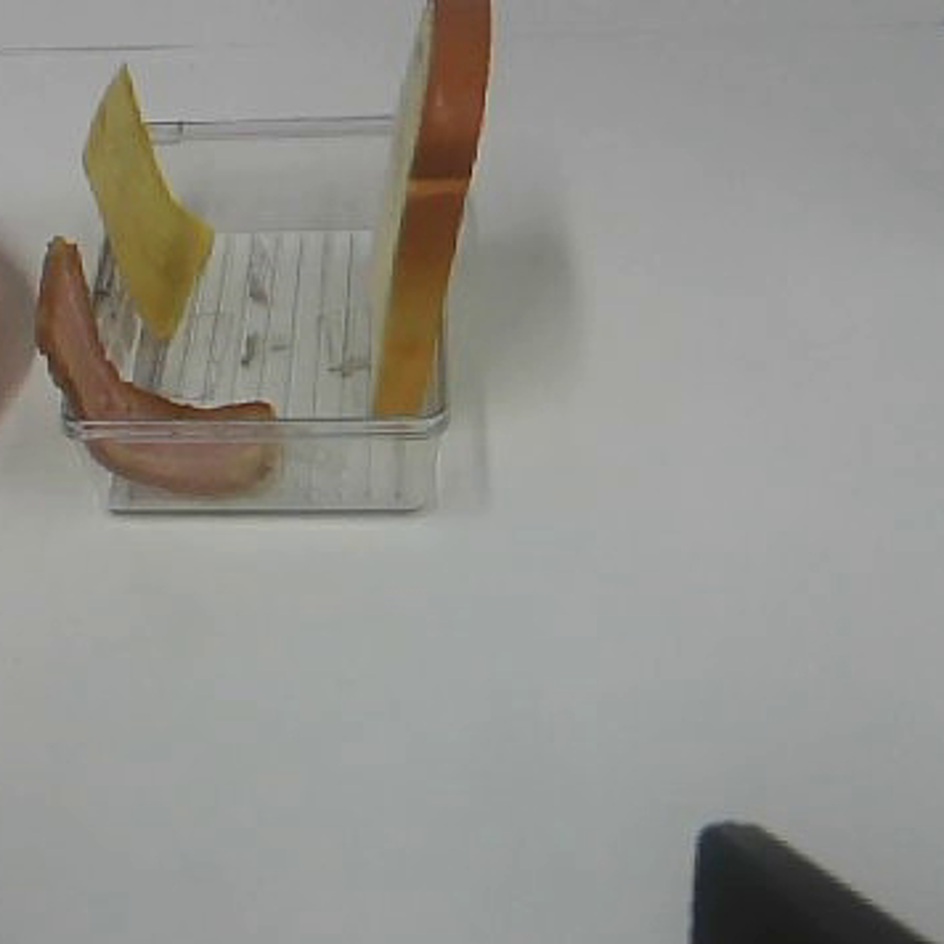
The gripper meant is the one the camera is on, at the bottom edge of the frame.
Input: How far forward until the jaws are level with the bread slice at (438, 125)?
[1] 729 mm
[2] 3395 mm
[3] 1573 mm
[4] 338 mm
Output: [4]
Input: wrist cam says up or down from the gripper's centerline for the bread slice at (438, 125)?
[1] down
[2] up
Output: [2]
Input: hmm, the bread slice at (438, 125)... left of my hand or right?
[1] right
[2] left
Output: [1]
